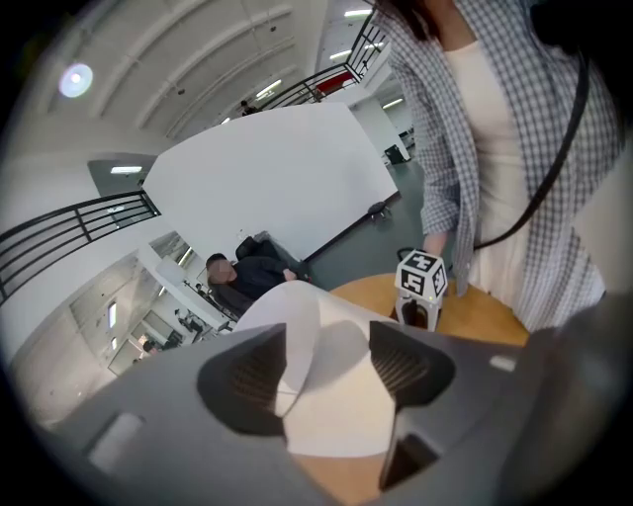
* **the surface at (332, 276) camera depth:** 2.13 meters
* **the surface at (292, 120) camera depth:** 1.85 meters
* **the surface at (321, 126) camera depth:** 1.96 meters
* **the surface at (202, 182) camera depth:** 1.97 meters
